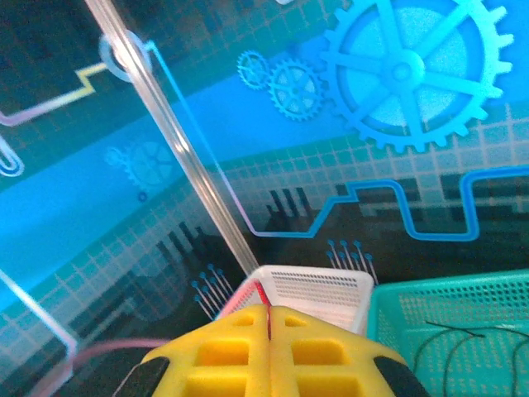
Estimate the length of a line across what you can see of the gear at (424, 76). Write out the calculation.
Physical span: about 26.7 cm
Edges: (322, 76), (495, 76)
Span in the image = 495 - 322 = 173 px
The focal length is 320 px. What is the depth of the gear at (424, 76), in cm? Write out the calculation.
Depth = focal length * physical span / span in the image = 320 * 26.7 / 173 = 49.4 cm
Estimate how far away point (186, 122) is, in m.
0.878
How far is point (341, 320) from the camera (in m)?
0.762
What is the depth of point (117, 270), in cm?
78.2
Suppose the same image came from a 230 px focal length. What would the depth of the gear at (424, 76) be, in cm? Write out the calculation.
Depth = focal length * physical span / span in the image = 230 * 26.7 / 173 = 35.5 cm
